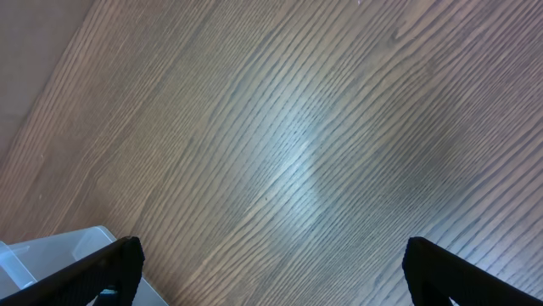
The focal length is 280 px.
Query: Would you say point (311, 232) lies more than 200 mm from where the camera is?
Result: yes
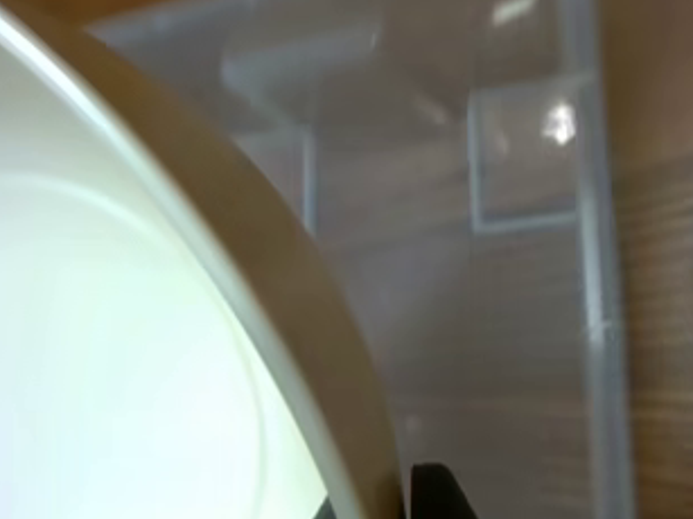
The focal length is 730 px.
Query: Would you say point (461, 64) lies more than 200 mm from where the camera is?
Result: yes
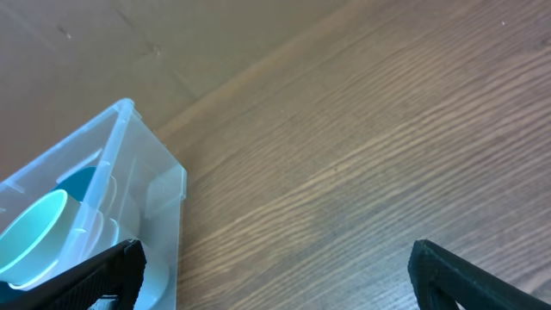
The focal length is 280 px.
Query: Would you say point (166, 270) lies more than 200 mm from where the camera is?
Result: yes
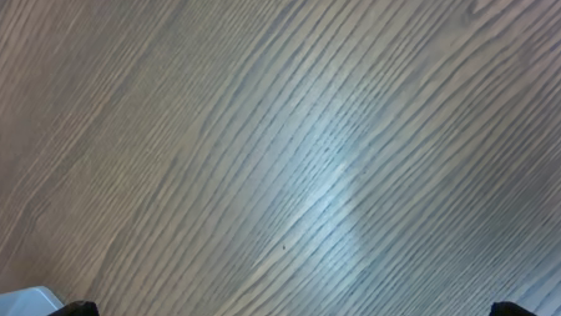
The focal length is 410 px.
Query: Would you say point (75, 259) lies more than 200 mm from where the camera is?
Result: yes
